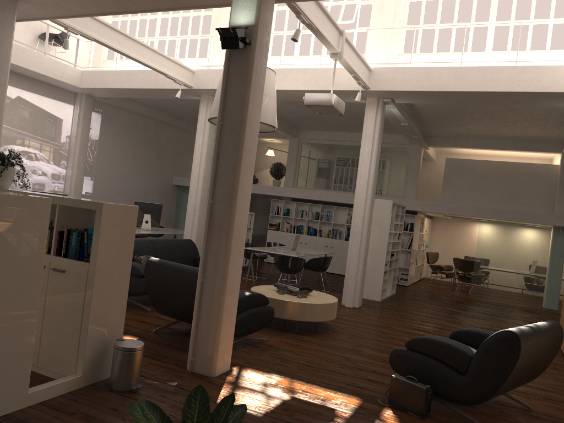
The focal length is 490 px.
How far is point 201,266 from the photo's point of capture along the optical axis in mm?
5889

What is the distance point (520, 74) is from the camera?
31.8 ft

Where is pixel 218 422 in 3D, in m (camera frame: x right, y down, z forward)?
(-0.38, 1.25, 2.88)

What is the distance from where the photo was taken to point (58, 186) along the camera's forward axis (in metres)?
15.4

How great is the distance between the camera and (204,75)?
12.8 meters

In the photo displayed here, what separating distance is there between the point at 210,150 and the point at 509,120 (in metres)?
8.37

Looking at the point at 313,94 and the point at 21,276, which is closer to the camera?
the point at 21,276

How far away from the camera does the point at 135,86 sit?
1367 centimetres

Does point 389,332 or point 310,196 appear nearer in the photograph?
point 389,332

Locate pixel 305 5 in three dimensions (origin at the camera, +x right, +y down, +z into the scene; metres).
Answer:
(0.36, -3.12, 7.42)

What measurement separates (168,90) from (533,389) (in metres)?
11.0

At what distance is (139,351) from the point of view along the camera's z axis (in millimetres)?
5104

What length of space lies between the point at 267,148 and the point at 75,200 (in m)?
19.4

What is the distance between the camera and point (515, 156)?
19.3 metres

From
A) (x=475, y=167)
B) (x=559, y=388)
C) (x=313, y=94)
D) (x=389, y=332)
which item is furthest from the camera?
(x=475, y=167)

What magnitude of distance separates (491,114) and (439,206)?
3857mm

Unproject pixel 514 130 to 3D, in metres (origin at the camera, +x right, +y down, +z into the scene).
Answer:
(7.03, -2.44, 14.75)

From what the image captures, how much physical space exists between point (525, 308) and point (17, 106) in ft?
53.1

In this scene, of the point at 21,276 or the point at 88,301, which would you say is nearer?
the point at 21,276

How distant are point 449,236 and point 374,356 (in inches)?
561

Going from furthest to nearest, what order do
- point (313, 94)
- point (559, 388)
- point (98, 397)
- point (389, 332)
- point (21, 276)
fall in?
point (389, 332) → point (313, 94) → point (559, 388) → point (98, 397) → point (21, 276)

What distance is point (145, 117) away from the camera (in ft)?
61.0

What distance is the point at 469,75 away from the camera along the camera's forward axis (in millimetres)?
10081
